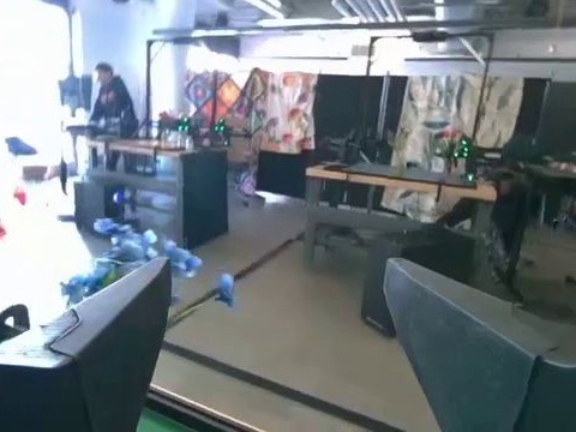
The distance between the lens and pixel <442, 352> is 3.4 inches.
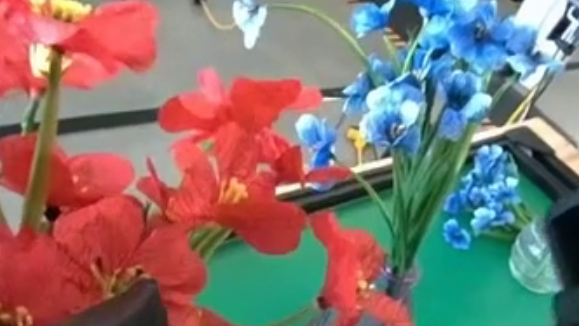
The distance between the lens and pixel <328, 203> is 22.3 inches.
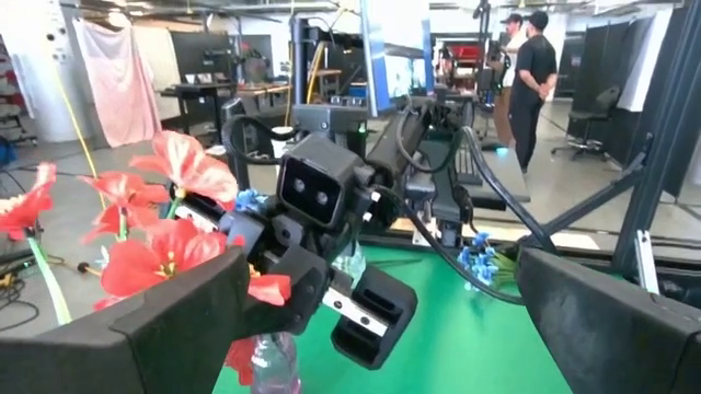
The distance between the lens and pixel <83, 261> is 92.4 inches.
